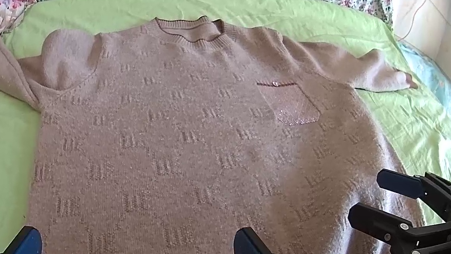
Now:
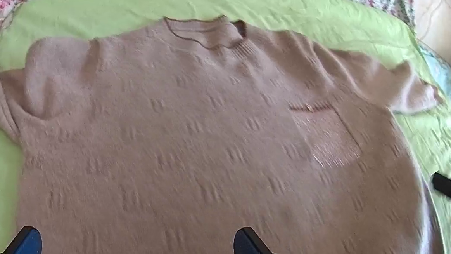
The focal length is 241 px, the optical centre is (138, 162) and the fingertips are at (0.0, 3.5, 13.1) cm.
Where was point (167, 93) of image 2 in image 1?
[157, 73]
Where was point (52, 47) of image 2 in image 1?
[65, 37]
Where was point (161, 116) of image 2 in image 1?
[152, 88]
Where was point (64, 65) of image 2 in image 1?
[73, 52]
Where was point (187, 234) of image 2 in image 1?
[172, 163]
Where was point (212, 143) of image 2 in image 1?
[191, 105]
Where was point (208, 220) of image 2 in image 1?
[188, 154]
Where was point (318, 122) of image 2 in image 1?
[282, 94]
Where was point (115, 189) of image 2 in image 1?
[116, 135]
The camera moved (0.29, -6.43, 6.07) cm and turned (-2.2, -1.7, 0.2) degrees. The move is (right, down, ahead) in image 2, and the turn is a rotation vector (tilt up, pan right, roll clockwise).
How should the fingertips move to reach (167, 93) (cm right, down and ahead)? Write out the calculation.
In image 1: (157, 73)
Lens distortion: too large to triangulate
Depth ≈ 26.6 cm
Right of the camera ≈ 3.3 cm
Down from the camera ≈ -7.8 cm
From the fingertips = (right, down, depth) − fingertips = (3.3, -7.8, 26.6) − (0.0, 3.5, 13.1) = (3.3, -11.3, 13.5) cm
If I closed now, would that point be between the fingertips? no
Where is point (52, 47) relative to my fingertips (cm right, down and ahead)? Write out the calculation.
In image 1: (65, 37)
Lens distortion: too large to triangulate
Depth ≈ 26.7 cm
Right of the camera ≈ -10.9 cm
Down from the camera ≈ -14.5 cm
From the fingertips = (right, down, depth) − fingertips = (-10.9, -14.5, 26.7) − (0.0, 3.5, 13.1) = (-10.9, -18.0, 13.6) cm
If I closed now, would that point be between the fingertips? no
